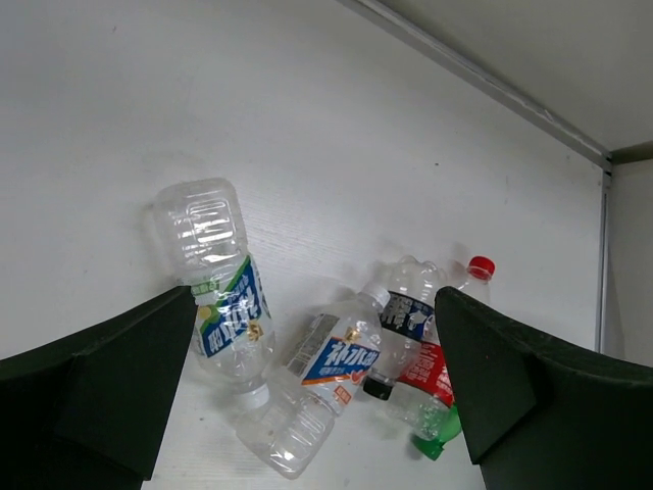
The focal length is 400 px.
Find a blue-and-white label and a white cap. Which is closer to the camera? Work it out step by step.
Blue-and-white label: at (406, 315), depth: about 41.9 cm
White cap: at (250, 400), depth: about 33.7 cm
Comparison: 33.7 < 41.9
Closer: white cap
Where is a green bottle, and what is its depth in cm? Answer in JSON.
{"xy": [432, 449], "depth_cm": 45.4}
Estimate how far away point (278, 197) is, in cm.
41.3
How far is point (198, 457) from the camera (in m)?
0.35
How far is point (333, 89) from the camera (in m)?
0.46
